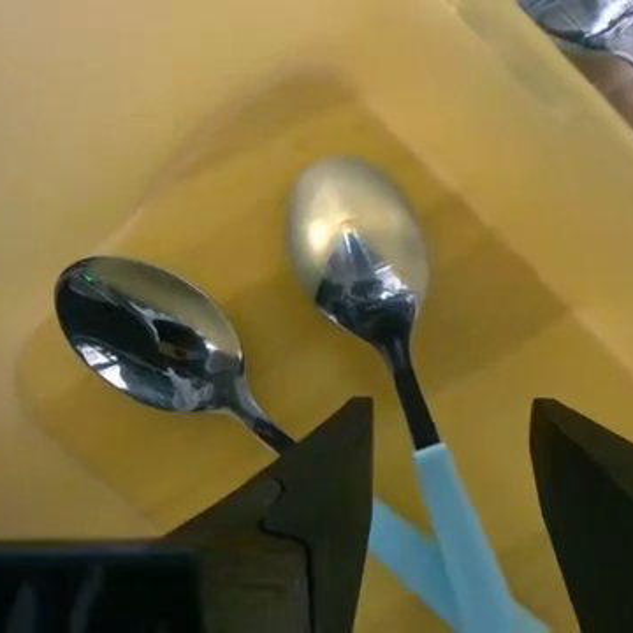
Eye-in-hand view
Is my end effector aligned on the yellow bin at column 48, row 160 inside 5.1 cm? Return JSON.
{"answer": false}
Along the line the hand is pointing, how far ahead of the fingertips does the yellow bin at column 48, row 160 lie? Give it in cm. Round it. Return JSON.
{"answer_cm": 4}
